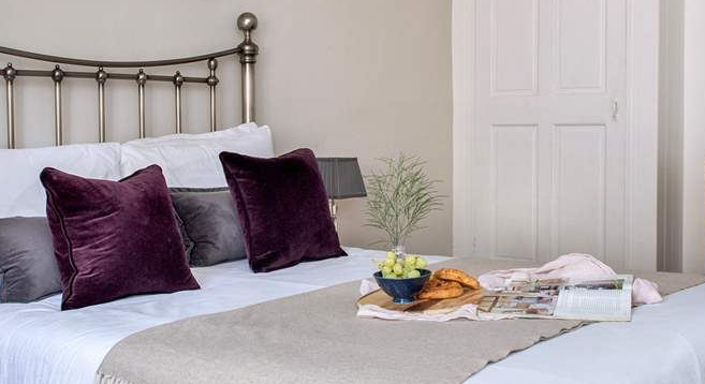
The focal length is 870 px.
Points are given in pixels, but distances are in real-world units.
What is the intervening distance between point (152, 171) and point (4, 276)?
54cm

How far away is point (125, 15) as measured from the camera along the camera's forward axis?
326 cm

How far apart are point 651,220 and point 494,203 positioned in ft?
2.97

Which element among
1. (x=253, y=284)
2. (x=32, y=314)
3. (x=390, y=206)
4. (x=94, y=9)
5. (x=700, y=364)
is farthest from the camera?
(x=390, y=206)

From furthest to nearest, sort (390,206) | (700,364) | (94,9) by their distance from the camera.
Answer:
(390,206), (94,9), (700,364)

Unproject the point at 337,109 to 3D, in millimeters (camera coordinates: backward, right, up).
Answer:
(-4251, -75, 402)

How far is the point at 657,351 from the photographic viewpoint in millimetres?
1782

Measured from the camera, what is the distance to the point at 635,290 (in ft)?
7.41

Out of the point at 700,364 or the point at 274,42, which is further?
the point at 274,42

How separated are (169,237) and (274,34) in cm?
165

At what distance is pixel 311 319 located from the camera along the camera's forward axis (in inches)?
81.0

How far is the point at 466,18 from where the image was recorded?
4.96 metres

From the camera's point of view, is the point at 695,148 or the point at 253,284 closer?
the point at 253,284

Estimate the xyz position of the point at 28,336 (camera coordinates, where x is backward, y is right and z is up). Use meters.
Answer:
(-2.05, -0.76, -0.34)

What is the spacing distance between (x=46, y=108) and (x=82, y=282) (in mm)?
1000

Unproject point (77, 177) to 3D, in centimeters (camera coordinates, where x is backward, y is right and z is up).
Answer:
(-240, -77, 4)

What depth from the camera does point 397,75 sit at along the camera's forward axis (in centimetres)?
462

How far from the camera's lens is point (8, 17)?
290 cm

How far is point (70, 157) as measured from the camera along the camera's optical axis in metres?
2.78

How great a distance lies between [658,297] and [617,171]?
2335 mm

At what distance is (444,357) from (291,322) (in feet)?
1.52

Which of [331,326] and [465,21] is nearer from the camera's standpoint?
[331,326]

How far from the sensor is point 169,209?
255 centimetres
